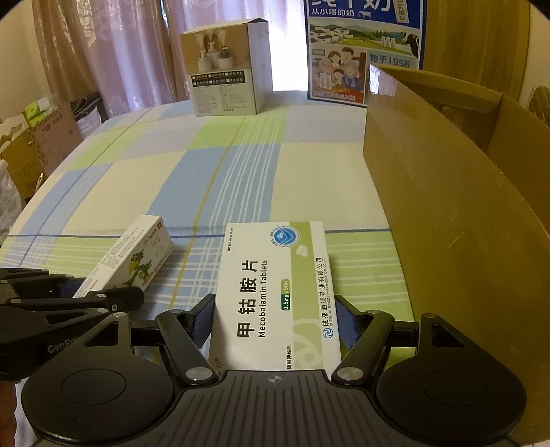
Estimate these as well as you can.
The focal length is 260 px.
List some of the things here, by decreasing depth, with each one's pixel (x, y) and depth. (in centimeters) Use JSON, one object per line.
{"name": "white plastic bag", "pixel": [87, 124], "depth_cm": 103.5}
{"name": "brown white product box", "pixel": [228, 65], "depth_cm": 36.7}

